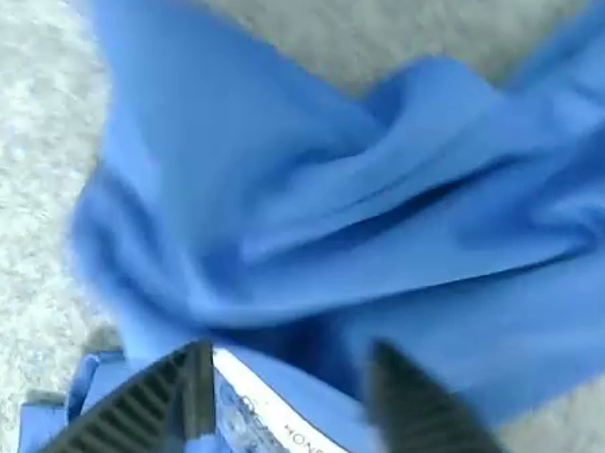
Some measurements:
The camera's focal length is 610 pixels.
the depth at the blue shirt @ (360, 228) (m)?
0.176
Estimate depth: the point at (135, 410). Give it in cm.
10.3
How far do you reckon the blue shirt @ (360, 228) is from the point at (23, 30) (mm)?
111
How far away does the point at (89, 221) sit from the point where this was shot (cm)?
17.5
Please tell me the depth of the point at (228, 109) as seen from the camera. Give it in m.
0.165
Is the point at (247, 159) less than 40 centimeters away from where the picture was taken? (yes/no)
yes
